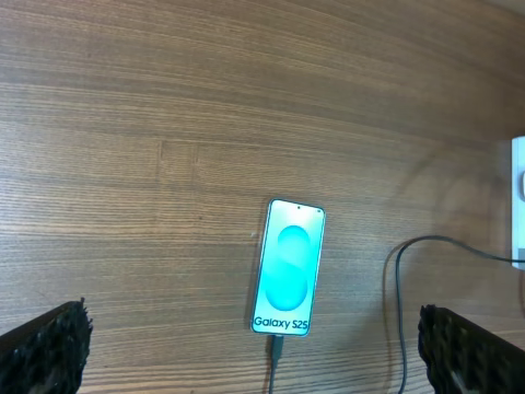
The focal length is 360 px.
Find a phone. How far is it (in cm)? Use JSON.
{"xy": [290, 255], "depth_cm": 39.7}
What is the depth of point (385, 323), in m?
0.446
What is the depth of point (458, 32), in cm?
53.1
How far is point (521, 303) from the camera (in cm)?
54.0
